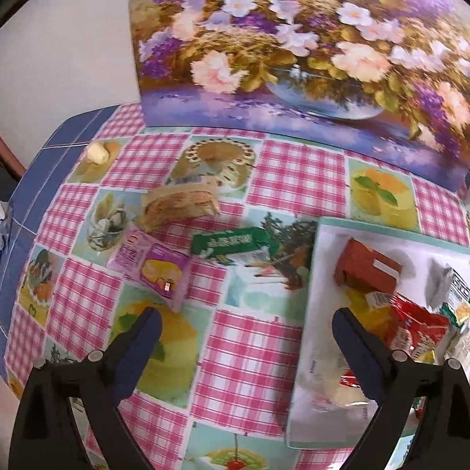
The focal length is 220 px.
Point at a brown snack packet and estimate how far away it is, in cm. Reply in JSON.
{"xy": [179, 201], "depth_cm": 22.5}
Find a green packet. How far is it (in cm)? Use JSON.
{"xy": [249, 245], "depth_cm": 19.8}
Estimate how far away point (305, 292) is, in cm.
22.0
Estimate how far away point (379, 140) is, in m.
0.258
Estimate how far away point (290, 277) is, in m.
0.227
